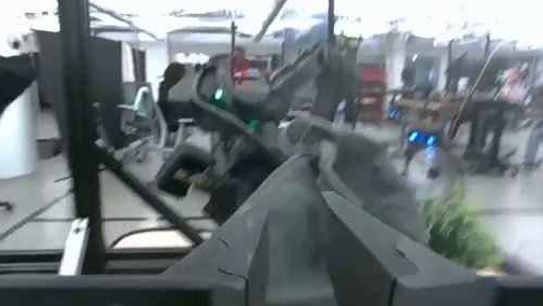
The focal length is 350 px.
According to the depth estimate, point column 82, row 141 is 0.543 meters from the camera.
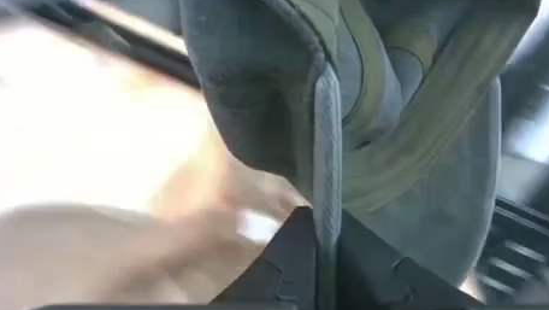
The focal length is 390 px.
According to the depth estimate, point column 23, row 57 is 0.519 meters from the camera.
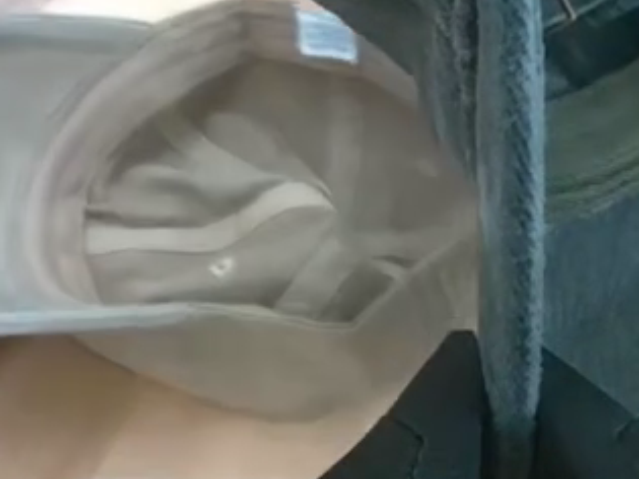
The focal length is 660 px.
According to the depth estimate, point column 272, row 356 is 0.225 meters from the camera.
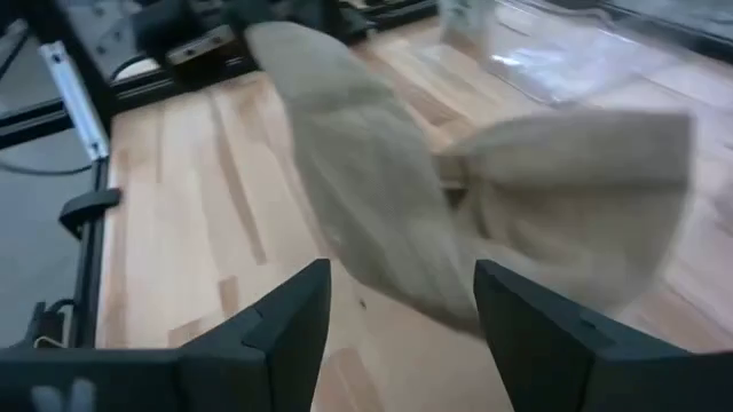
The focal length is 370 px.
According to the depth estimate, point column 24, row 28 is 0.443 meters from the camera.
